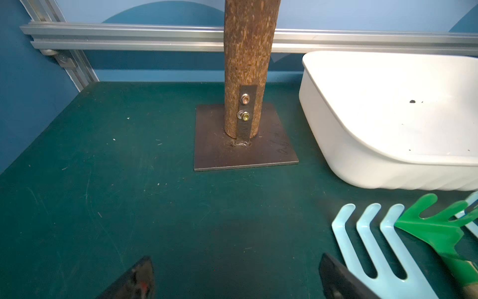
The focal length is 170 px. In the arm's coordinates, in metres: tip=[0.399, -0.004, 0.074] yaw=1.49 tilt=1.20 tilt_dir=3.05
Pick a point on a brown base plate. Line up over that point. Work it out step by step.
Brown base plate: at (269, 151)
Going straight down, the gripper lands at: (234, 275)
Error right in the picture ≈ 0.048 m
Error up in the picture ≈ 0.137 m
Picture right, in the arm's axes = (cos(yaw), sin(yaw)) = (cos(1.49), sin(1.49)) = (0.081, 0.997)
Picture up, in the arm's axes = (-sin(yaw), cos(yaw)) = (-0.997, 0.081)
Move = error right × picture right + error up × picture up = 0.048 × (0.081, 0.997) + 0.137 × (-0.997, 0.081) = (-0.133, 0.059) m
New position = tip + move = (0.399, -0.004) + (-0.133, 0.059) = (0.266, 0.055) m
Distance to move = √((-0.133)² + 0.059²) = 0.145 m
Lined up already (within 0.02 m)? 0.145 ≥ 0.02, so no
